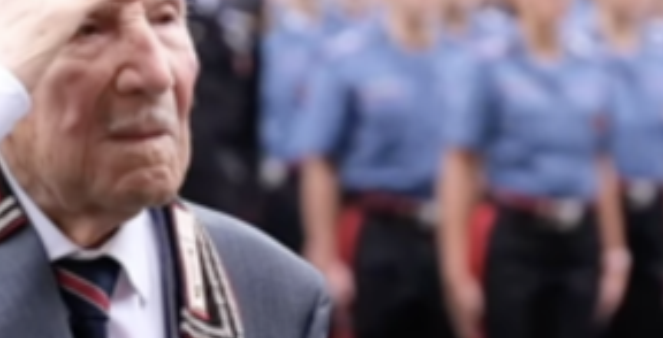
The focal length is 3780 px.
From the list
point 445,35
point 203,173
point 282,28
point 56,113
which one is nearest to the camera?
point 56,113

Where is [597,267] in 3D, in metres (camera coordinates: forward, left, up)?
(11.34, -0.80, -0.30)

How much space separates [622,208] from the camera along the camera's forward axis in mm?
13056

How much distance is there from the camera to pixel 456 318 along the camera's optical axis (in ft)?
37.8

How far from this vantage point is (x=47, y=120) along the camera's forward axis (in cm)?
337

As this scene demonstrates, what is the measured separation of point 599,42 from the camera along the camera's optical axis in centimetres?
1270

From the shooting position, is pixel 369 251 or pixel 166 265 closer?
pixel 166 265

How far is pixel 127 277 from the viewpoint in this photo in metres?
3.47

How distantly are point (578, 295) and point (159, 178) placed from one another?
802 centimetres

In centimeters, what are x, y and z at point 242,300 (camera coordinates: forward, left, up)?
(360, 8, -13)

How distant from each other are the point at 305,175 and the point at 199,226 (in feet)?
29.4

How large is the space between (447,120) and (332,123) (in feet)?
3.17

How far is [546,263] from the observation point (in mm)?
11290

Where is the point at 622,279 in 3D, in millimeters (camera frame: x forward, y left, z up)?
(12576, -971, -368)

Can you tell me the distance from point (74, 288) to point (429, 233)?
878cm

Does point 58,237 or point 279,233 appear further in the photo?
point 279,233

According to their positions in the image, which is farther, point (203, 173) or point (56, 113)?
point (203, 173)

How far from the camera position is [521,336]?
11.3 metres

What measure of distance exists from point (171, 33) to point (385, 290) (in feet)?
28.7

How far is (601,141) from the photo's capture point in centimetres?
1149

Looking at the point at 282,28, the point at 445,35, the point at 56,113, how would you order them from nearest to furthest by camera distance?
the point at 56,113 → the point at 445,35 → the point at 282,28

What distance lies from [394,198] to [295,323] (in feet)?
28.3

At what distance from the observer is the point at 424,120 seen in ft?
40.4
